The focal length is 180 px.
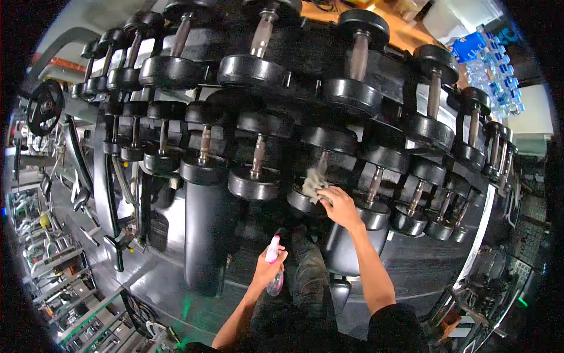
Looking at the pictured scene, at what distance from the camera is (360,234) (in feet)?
1.348

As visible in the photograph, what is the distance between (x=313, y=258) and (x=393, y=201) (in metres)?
0.438

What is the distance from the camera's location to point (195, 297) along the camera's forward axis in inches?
35.65

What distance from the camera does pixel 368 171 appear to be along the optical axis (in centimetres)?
62.8

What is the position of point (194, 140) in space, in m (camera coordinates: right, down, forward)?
(-0.363, -0.169, 0.678)

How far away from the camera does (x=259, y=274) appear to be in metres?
0.431

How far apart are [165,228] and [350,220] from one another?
154.2 cm

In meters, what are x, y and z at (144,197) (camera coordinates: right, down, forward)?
(-1.206, 0.146, 1.248)

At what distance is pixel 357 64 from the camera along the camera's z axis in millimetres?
293

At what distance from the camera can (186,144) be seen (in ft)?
2.219

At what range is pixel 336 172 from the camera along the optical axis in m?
0.607

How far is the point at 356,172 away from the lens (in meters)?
0.629

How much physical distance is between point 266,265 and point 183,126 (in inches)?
24.41

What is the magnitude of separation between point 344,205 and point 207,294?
1015mm

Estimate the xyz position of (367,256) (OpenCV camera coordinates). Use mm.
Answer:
(214, 189, 386)

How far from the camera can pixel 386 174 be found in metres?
0.638
